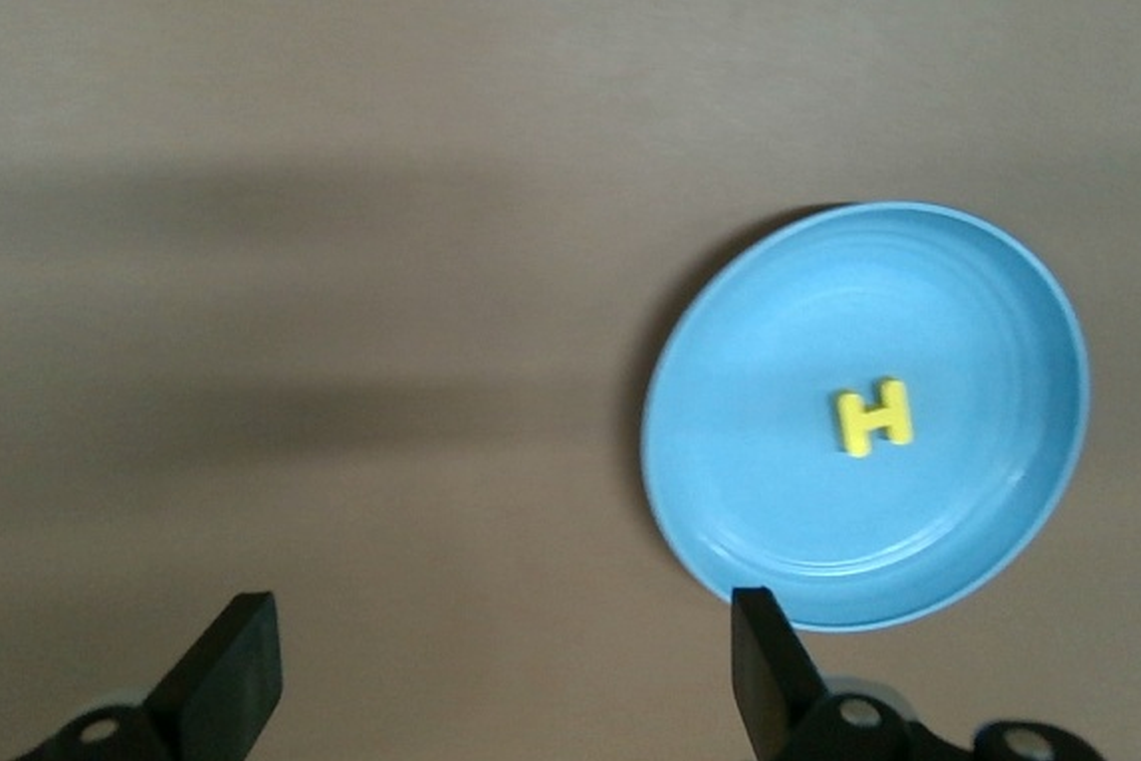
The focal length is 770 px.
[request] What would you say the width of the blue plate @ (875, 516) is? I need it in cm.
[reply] 19.7 cm
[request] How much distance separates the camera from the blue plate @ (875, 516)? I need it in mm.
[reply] 362 mm
